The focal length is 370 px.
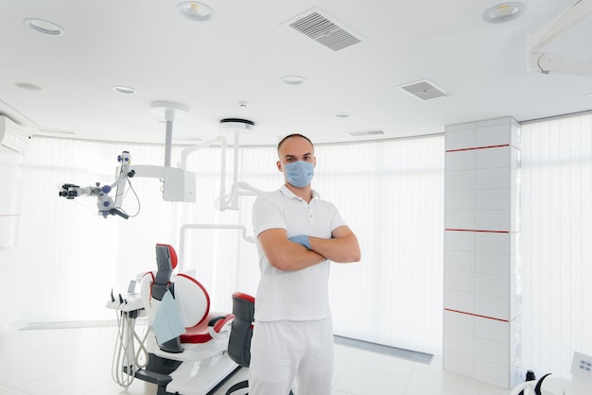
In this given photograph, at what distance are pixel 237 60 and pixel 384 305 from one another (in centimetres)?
349

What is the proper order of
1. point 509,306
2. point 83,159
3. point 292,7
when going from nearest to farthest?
1. point 292,7
2. point 509,306
3. point 83,159

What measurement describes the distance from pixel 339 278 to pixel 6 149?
421 centimetres

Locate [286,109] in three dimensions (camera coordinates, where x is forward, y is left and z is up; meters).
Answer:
(3.45, 0.09, 0.82)

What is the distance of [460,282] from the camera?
3.75 meters

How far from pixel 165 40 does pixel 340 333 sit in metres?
4.04

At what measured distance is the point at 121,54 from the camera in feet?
7.75

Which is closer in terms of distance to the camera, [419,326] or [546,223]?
[546,223]

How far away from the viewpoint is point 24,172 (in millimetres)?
5008

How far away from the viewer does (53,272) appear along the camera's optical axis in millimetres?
5047

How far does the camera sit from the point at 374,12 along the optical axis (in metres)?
1.79

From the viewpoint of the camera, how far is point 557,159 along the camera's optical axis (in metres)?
3.50

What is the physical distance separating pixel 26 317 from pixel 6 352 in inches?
44.5

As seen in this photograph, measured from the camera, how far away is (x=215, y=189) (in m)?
5.54

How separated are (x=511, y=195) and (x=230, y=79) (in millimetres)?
2746

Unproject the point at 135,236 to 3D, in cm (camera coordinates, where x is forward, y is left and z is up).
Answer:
(534, 231, -57)

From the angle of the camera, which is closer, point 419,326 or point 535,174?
point 535,174

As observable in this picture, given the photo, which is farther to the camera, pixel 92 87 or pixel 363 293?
pixel 363 293

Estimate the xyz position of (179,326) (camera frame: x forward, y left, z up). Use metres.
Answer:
(2.79, 0.88, -0.97)

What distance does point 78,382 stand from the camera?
3.31m

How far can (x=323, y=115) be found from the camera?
364 centimetres

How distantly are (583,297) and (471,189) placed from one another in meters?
1.33

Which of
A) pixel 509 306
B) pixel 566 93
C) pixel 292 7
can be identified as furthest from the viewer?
pixel 509 306
